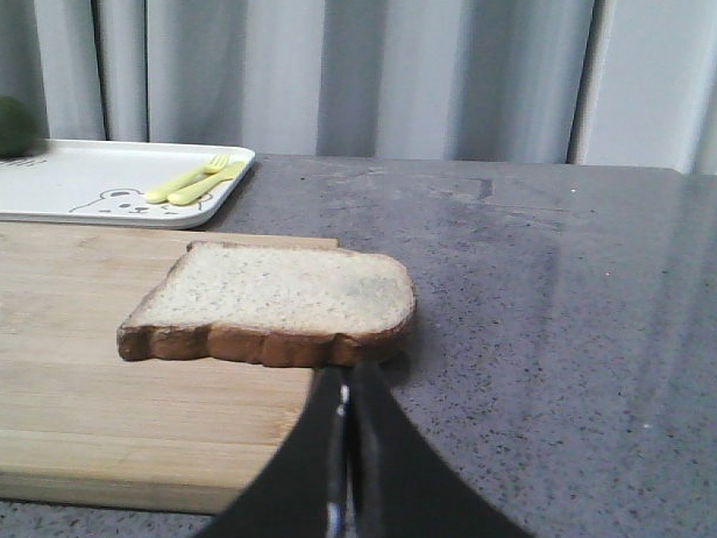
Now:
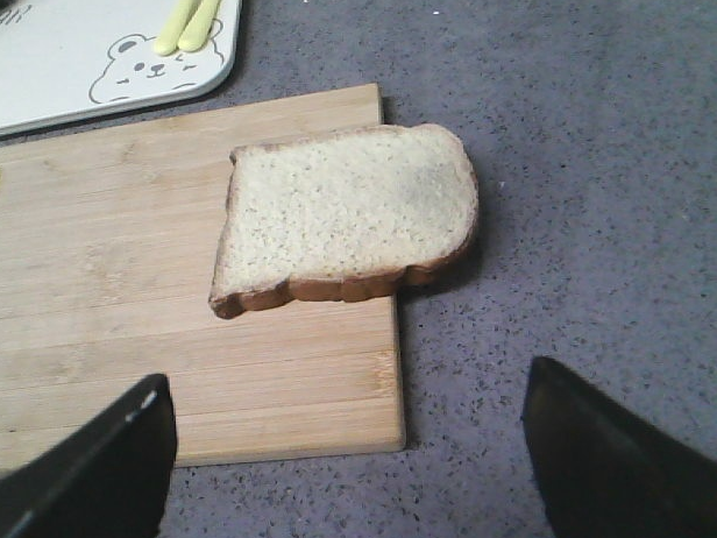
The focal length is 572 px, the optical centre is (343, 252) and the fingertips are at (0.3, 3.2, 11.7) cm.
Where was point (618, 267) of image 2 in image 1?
[544, 398]
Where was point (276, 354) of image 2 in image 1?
[170, 395]
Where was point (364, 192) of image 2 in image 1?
[308, 283]
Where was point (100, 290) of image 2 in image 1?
[0, 322]
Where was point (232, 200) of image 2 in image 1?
[176, 269]
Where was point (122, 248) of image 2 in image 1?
[43, 298]
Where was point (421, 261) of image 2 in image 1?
[352, 332]
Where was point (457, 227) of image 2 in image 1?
[392, 317]
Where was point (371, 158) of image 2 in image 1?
[321, 265]
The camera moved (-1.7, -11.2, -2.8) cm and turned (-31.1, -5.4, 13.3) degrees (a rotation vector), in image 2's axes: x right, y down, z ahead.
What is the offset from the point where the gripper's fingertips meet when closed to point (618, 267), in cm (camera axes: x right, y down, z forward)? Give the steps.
Same point in image 1: (544, 398)
Lens distortion: small
Without the rotation = (544, 398) rotated by (31.1, 5.4, -13.3) degrees = (608, 19)
Parallax in y = 19 - 267 = -248 px
Pixels from centre = 19 - 252 = -233 px
Depth = (focal length × move down - pixels from centre × move ahead) / parallax = (572 × (-11.2) - (-233) × (-2.8)) / (-248) = (-6406.4 - 652.4) / (-248) = -7058.8 / (-248) = 28.5 cm
Right of the camera = (x - centre x) × depth / focal length = (618 - 343) × 28.5 / 572 = 13.7 cm
Down from the camera = (y - centre y) × depth / focal length = (267 - 252) × 28.5 / 572 = 0.7 cm
Offset = (right, down, depth) - fingertips = (13.7, 0.7, 28.5) - (0.3, 3.2, 11.7) = (13.4, -2.5, 16.8) cm
If I closed now, would that point be between the fingertips? no
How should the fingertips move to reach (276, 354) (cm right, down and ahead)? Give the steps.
Same point in image 1: (170, 395)
Lens distortion: small
Without the rotation = (170, 395) rotated by (31.1, 5.4, -13.3) degrees = (229, 109)
Parallax in y = 109 - 354 = -245 px
Pixels from centre = 109 - 252 = -143 px
Depth = (focal length × move down - pixels from centre × move ahead) / parallax = (572 × (-11.2) - (-143) × (-2.8)) / (-245) = (-6406.4 - 400.4) / (-245) = -6806.8 / (-245) = 27.8 cm
Right of the camera = (x - centre x) × depth / focal length = (276 - 343) × 27.8 / 572 = -3.3 cm
Down from the camera = (y - centre y) × depth / focal length = (354 - 252) × 27.8 / 572 = 5.0 cm
Offset = (right, down, depth) - fingertips = (-3.3, 5.0, 27.8) - (0.3, 3.2, 11.7) = (-3.6, 1.8, 16.1) cm
If I closed now, would that point be between the fingertips? no
